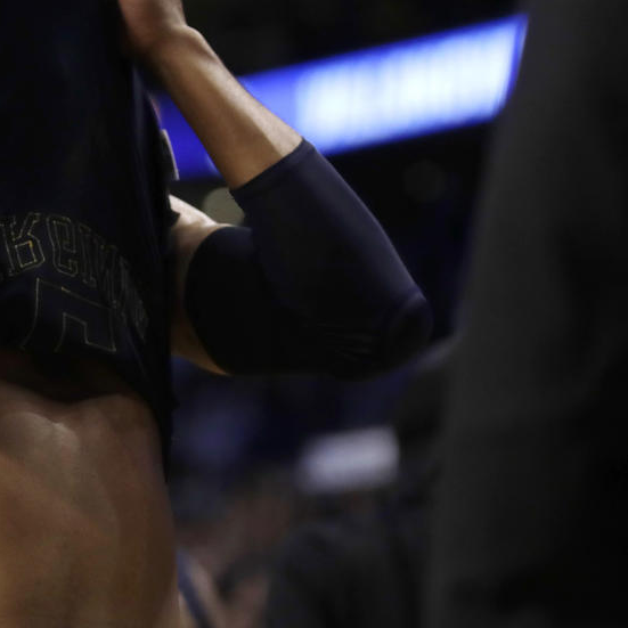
How much distance separates the camera from the black sleeve of person at (303,280)? No need to be exact.
about 183 centimetres
